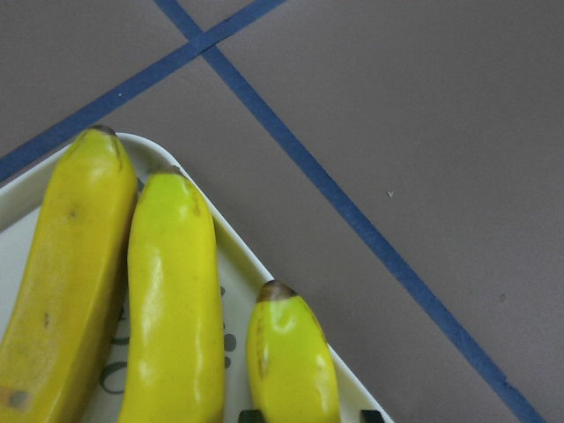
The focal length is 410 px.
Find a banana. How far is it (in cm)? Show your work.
Pixel: (63, 321)
Edges: (25, 266), (122, 294)
Size in the image = √((122 - 25)² + (294 - 266)²) = 101 px
Actual size ≈ 3.7 cm
Distance = focal length × actual size / size in the image = 410 × 3.7 / 101 = 15.0 cm
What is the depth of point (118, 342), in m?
0.18
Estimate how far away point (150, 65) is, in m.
0.21
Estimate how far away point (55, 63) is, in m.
0.21
